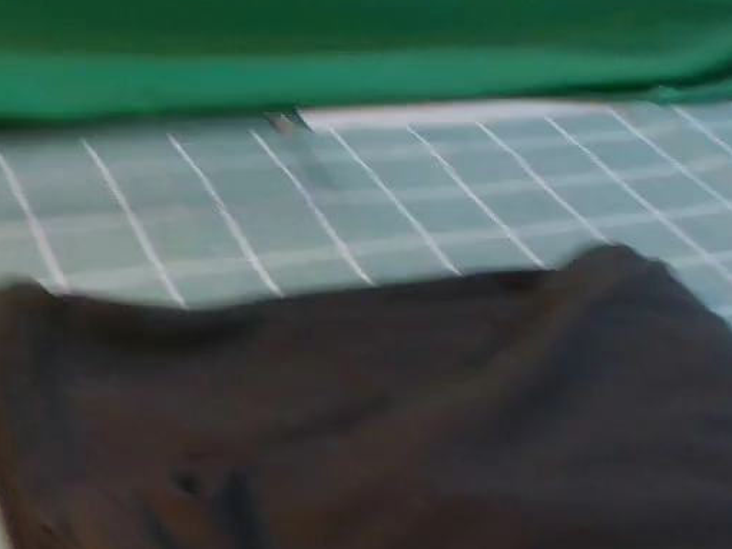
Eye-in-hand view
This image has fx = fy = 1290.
I'd like the distance from the camera to the point at column 268, row 17. Roughly is fine.
approximately 28 inches
Could you estimate how far the point at column 304, row 447 is from the camera? Roughly is fine.
approximately 18 inches
I want to know how far the point at column 724, row 46 is from the camera. Roughly is fine.
approximately 35 inches
Compute the depth of the point at column 278, row 136 in camera coordinates. Roughly is fine.
approximately 27 inches
For this photo, is the point at column 229, row 154 or the point at column 172, row 478 closer to the camera?
the point at column 172, row 478
